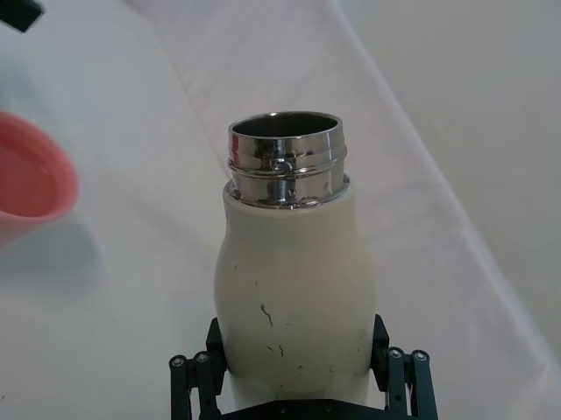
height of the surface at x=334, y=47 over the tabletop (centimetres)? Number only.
26.0
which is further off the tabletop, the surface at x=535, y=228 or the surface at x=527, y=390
surface at x=535, y=228
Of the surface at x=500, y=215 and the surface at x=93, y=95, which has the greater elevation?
surface at x=500, y=215
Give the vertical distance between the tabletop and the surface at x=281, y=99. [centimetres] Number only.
15.1
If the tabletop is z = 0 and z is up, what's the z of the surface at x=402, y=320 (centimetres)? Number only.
15.1
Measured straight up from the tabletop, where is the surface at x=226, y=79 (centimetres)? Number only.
8.5
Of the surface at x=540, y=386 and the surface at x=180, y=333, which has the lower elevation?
surface at x=180, y=333
